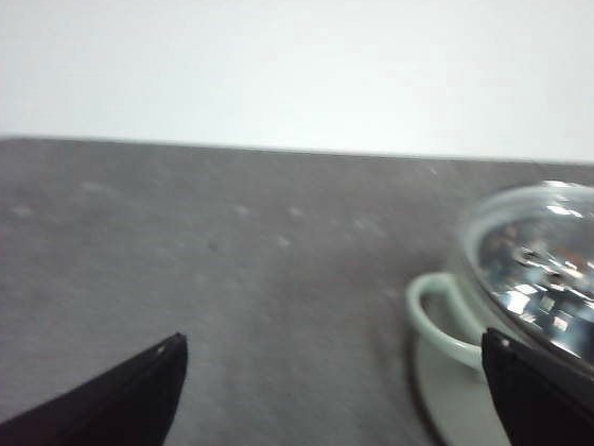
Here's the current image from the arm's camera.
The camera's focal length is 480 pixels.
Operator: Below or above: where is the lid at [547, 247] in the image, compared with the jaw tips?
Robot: above
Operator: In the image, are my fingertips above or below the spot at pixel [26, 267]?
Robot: below
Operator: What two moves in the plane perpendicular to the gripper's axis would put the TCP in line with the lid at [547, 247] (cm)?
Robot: right 17.2, then down 6.5
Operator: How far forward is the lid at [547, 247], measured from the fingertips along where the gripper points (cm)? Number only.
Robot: 25.3
